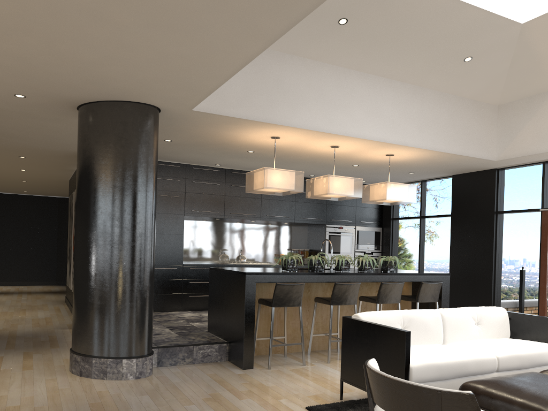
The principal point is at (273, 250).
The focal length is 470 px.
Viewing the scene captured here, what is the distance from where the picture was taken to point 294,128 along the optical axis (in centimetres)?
546

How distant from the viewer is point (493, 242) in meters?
7.60

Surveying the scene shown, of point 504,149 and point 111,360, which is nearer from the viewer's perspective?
point 111,360

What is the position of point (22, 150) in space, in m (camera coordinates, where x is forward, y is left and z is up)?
(7.31, 3.90, 1.55)

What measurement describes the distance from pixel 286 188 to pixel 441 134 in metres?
2.44

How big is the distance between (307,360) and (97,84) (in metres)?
3.73

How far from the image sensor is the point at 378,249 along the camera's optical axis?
9.95 meters

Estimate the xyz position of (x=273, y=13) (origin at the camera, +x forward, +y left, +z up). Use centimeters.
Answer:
(281, 0, 141)

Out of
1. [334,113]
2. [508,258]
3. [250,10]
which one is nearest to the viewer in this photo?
[250,10]

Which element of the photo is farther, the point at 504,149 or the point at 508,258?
the point at 508,258

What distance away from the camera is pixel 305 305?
6195 millimetres

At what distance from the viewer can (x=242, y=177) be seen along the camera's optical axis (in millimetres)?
8490

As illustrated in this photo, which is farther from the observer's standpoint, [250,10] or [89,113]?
[89,113]

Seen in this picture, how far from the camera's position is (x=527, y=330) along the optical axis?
476 centimetres

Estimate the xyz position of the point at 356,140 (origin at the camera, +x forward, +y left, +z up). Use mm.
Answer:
(5974, -1046, 1395)

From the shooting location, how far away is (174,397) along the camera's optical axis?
415 centimetres

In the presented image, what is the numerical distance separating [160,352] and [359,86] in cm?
395

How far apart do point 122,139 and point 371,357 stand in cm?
311

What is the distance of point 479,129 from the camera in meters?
6.82

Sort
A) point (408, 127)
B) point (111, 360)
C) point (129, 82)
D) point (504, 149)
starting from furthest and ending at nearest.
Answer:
point (504, 149), point (408, 127), point (111, 360), point (129, 82)

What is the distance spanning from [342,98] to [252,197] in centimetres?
323

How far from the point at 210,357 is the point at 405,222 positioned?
18.4 feet

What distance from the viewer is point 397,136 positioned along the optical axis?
6.13 meters
